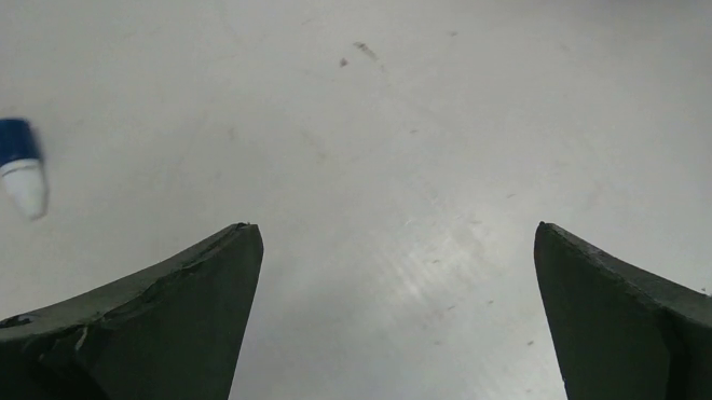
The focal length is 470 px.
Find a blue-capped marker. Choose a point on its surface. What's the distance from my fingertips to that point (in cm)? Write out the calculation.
Where the fingertips would meet: pixel (396, 235), depth ≈ 14.9 cm
Blue-capped marker: pixel (12, 146), depth ≈ 23.5 cm
Ahead = object depth - fingertip depth = 23.5 - 14.9 = 8.6 cm
Right of the fingertips ≈ -19.6 cm
Down from the fingertips ≈ -3.4 cm
Distance = √(ahead² + right² + down²) = √(8.6² + (-19.6)² + (-3.4)²) = 21.7 cm
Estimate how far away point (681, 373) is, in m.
0.071
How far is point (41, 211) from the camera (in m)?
0.241
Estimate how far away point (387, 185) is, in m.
0.266
